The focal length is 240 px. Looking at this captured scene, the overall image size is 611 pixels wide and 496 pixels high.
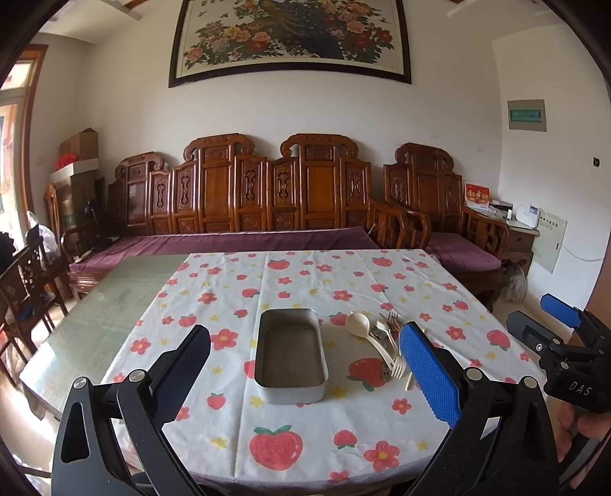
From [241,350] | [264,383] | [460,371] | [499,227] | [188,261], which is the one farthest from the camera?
[499,227]

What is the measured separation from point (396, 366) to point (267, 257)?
613 millimetres

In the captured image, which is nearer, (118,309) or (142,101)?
(118,309)

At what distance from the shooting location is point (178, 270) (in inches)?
30.35

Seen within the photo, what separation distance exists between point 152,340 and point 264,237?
1006mm

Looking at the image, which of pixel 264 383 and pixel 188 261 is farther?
pixel 188 261

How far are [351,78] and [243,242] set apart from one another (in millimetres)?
1356

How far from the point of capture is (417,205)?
1.529 m

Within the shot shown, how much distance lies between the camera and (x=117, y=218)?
4.762ft

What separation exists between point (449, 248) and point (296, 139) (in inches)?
46.61

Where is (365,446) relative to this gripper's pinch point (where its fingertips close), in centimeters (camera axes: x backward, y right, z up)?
(-13.5, 9.2, -24.9)

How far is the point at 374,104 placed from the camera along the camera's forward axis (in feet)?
4.407

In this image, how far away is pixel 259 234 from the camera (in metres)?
1.441

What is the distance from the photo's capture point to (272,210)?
151.1 cm

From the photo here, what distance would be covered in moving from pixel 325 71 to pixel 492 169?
1645 millimetres

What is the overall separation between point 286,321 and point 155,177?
1.594m

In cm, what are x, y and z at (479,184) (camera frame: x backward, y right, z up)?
(-154.8, 151.8, 65.4)

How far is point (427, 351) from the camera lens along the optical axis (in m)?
0.083

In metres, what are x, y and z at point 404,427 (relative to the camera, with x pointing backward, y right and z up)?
(-0.286, 0.163, -0.275)

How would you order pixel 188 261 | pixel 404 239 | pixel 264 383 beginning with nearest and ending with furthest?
pixel 264 383 < pixel 188 261 < pixel 404 239

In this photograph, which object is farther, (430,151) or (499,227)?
(430,151)

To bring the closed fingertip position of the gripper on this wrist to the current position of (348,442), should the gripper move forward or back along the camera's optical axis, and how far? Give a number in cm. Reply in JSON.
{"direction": "forward", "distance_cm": 14.4}

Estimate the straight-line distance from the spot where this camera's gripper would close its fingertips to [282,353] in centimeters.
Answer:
36.4

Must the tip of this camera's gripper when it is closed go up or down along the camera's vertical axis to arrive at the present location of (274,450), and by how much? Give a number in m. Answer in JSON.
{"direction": "down", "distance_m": 0.250}

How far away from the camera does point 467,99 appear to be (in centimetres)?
126.8

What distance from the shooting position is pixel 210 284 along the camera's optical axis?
2.294ft

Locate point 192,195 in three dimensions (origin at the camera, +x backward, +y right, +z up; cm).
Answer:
(-146.6, -78.5, 45.1)
